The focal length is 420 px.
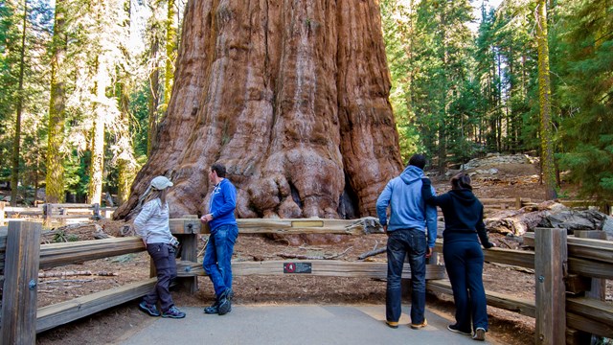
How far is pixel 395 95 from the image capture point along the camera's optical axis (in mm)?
28734

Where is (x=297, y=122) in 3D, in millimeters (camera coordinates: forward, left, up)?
(10523, 230, 1268)

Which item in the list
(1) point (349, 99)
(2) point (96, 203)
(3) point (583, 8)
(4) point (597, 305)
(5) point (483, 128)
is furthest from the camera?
(5) point (483, 128)

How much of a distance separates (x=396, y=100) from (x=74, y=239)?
931 inches

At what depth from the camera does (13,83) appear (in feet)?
98.2

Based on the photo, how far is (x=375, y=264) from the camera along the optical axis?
6297 millimetres

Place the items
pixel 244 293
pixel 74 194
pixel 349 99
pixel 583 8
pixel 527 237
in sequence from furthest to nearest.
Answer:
pixel 74 194, pixel 583 8, pixel 349 99, pixel 244 293, pixel 527 237

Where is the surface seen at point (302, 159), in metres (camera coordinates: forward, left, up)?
(9.81, 0.10, 0.30)

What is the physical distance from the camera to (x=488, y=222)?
12.6 meters

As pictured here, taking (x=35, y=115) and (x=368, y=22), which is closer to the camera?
(x=368, y=22)

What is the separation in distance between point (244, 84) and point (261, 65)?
78cm

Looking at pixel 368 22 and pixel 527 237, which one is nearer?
pixel 527 237

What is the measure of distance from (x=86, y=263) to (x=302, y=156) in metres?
5.23

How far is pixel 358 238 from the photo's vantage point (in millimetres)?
10672

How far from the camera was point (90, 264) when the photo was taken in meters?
8.66

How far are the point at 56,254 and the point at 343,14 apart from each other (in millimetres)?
10881

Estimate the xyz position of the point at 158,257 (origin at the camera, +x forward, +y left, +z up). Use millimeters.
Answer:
(5320, 1887, -1081)

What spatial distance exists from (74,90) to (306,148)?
660 inches

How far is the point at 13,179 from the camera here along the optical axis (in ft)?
105

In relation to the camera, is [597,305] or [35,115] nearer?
[597,305]

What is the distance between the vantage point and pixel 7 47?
31141 millimetres

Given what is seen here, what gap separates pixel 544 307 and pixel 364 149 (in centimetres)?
758

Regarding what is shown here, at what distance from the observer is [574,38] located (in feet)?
55.7
